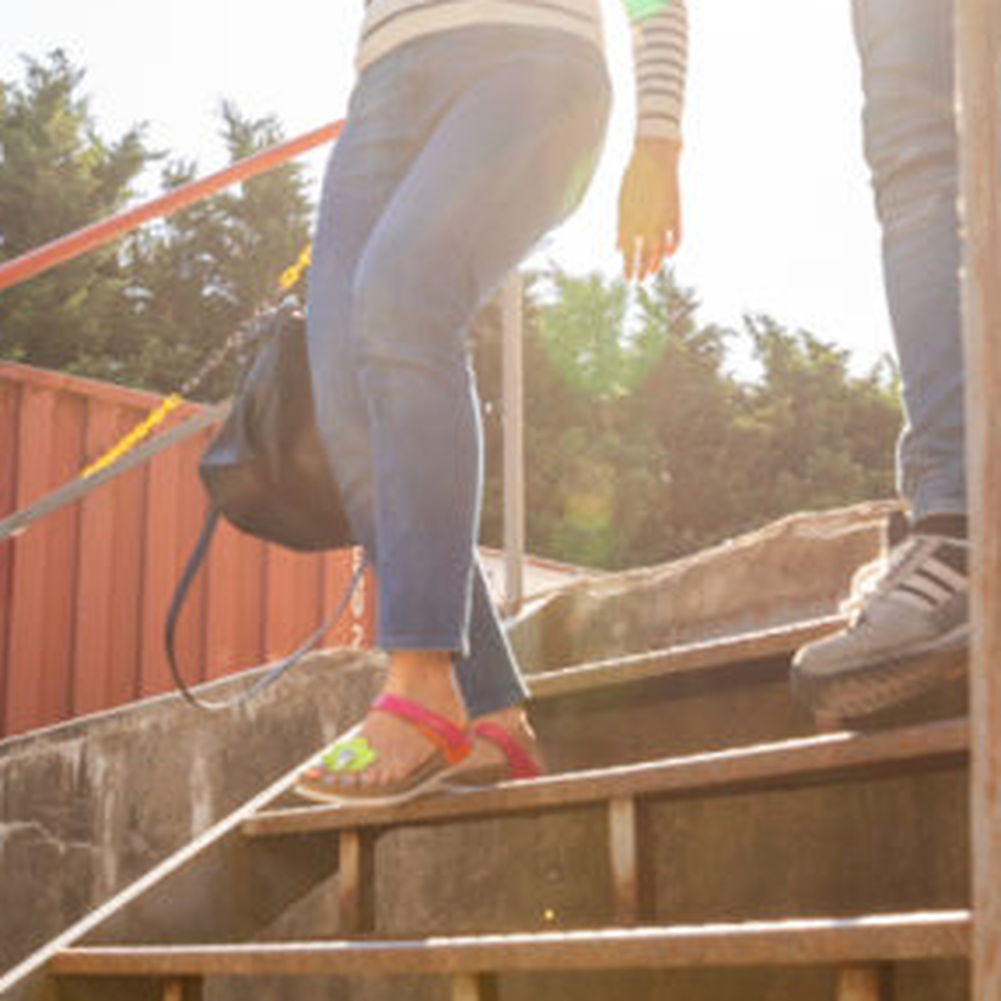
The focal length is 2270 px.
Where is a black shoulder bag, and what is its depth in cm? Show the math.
Pixel: (267, 481)
Endpoints: (236, 701), (292, 299)
Span in the image = √((292 − 236)² + (701 − 299)²) = 406 px
Actual span ≈ 52.8 cm
Depth = focal length × actual span / span in the image = 2270 × 52.8 / 406 = 295.2 cm
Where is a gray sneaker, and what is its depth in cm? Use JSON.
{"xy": [915, 621], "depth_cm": 229.7}
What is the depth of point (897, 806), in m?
2.62
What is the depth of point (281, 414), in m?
2.93
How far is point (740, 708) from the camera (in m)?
2.86
